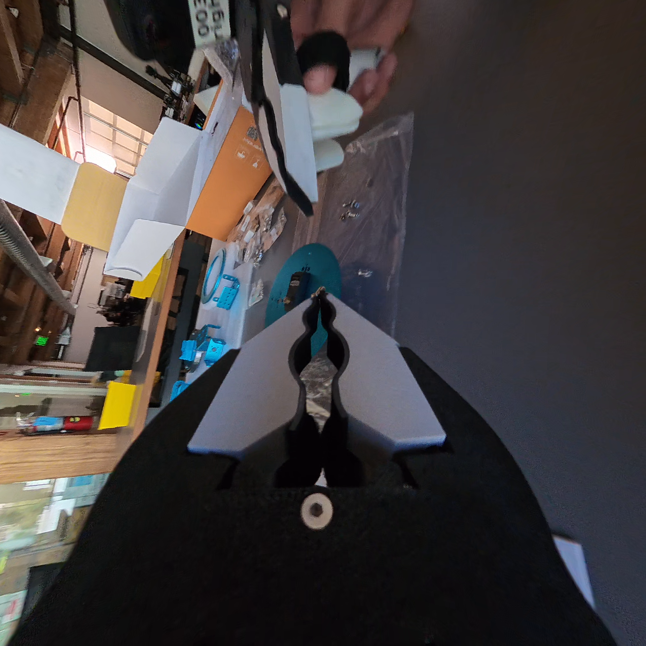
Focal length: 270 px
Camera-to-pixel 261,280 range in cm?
40.7 centimetres
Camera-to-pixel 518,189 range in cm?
15.8 centimetres
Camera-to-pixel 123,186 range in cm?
118.7 centimetres
